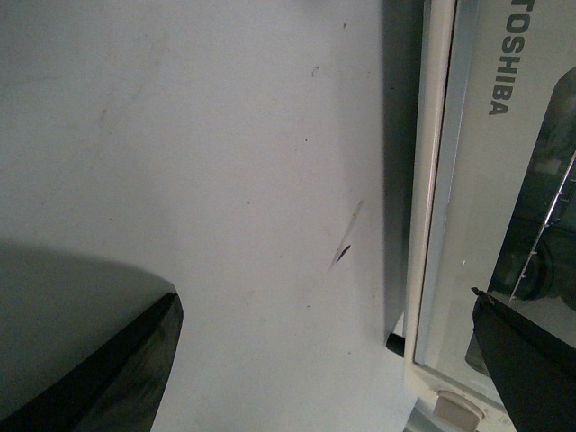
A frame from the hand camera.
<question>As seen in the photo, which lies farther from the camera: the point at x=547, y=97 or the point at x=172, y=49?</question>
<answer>the point at x=547, y=97</answer>
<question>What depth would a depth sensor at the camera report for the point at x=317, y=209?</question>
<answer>15.0 cm</answer>
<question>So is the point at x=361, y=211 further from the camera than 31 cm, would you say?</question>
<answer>no</answer>
